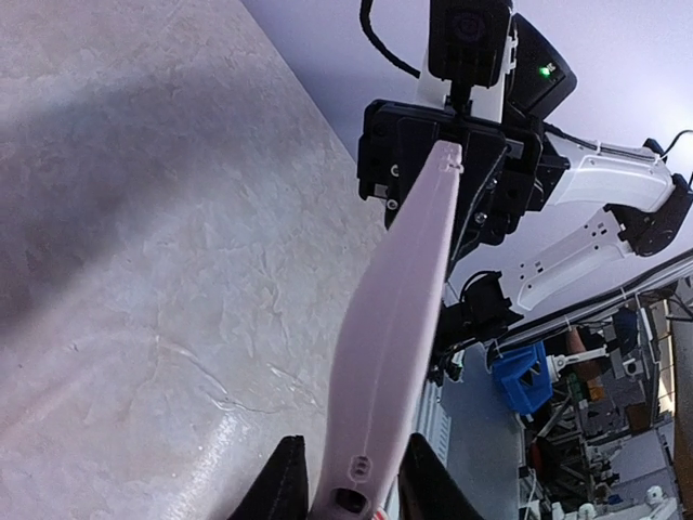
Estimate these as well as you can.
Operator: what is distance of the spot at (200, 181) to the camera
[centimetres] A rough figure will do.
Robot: Roughly 32 centimetres
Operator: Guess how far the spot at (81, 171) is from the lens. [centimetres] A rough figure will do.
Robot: Roughly 22 centimetres
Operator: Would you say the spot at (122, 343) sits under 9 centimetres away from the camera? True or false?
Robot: False
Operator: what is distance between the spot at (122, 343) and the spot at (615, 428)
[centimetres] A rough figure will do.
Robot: Roughly 400 centimetres
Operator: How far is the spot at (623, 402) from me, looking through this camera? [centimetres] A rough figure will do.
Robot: Roughly 286 centimetres
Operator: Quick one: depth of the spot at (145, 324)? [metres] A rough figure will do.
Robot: Roughly 0.22 metres
